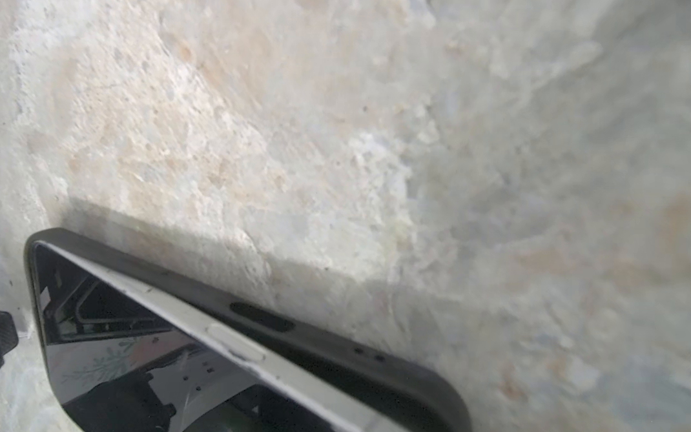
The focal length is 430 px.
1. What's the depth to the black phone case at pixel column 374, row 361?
Roughly 0.095 metres from the viewpoint.
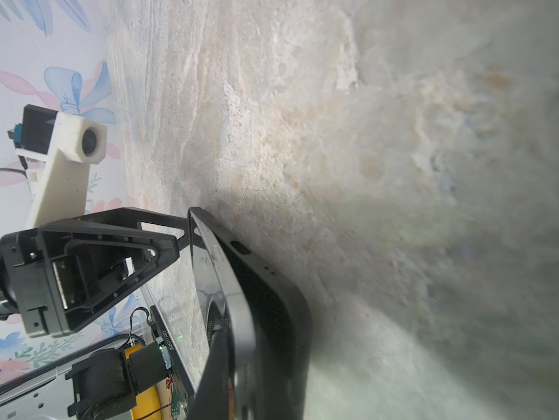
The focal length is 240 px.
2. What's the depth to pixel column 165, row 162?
Roughly 0.253 metres from the viewpoint.
